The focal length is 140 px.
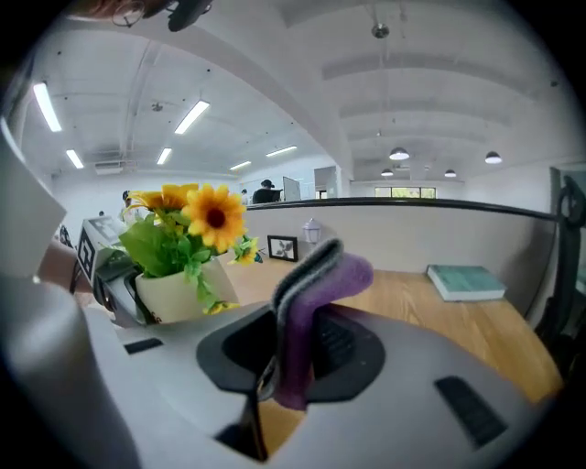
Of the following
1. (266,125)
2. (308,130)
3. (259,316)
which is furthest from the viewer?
(266,125)

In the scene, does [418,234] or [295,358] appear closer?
[295,358]

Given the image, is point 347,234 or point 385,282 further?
point 347,234

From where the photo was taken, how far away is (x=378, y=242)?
0.444 metres

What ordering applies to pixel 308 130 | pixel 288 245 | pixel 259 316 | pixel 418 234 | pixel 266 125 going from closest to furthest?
pixel 259 316, pixel 418 234, pixel 288 245, pixel 308 130, pixel 266 125

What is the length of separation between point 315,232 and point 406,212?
322mm

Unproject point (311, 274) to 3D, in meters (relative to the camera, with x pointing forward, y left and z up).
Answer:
(0.078, -0.011, -0.024)

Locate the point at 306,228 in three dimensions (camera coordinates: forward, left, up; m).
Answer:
(0.492, -0.049, 0.014)

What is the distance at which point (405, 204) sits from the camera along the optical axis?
1.244 feet

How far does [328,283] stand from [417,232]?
19.64 inches

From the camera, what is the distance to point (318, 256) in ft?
0.265

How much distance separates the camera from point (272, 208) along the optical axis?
63.3 cm

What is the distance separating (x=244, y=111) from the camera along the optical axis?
267.3 cm

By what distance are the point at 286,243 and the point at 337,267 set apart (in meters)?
0.528

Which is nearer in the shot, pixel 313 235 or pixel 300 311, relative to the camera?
pixel 300 311

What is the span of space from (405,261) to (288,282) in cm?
52.2

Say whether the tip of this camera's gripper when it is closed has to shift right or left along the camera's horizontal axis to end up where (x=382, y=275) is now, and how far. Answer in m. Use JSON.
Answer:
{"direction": "right", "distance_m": 0.319}

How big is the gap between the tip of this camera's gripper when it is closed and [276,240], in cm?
52.0

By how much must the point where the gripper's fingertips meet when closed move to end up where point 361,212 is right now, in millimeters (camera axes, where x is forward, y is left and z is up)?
(347, -248, 125)

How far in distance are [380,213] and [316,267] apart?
45.5 centimetres

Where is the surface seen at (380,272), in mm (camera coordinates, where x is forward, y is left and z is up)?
(439, -317, -144)

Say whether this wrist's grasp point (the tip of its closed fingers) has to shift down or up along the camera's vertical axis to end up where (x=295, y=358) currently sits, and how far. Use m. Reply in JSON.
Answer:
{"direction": "down", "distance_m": 0.041}

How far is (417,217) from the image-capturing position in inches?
14.33

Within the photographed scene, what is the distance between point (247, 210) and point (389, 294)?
2.340 feet

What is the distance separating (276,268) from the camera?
546mm

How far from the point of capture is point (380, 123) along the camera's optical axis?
2.884 m

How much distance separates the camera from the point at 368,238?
0.459 m
